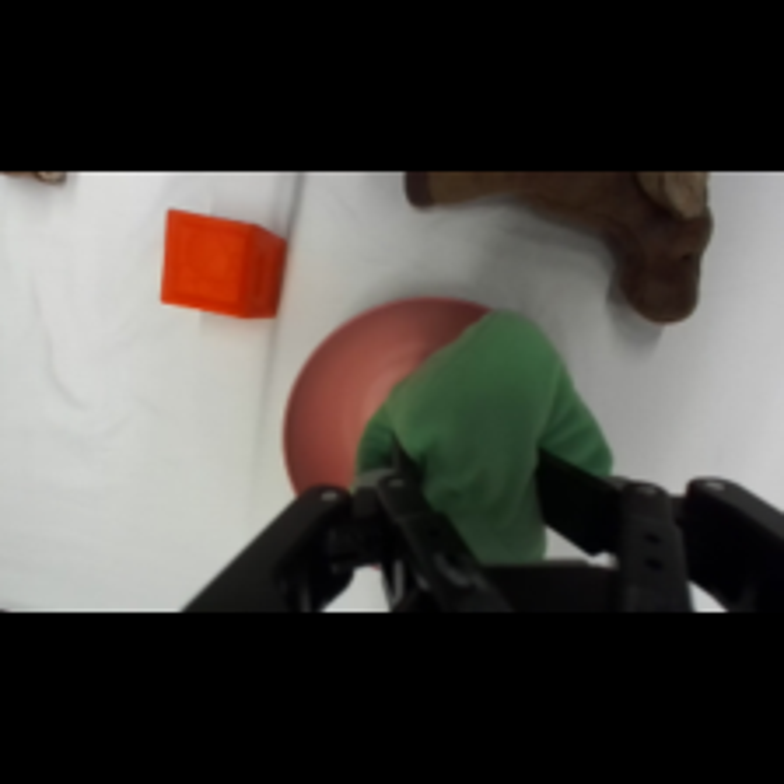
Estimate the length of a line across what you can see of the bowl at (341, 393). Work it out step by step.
True size: about 13.4 cm
Opposite edges: (287, 472), (425, 299)
Size in pixels = sqrt((425 - 287)^2 + (472 - 299)^2) = 221 px
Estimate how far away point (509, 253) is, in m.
0.289
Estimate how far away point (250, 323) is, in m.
0.310
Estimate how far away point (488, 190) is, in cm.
25.2
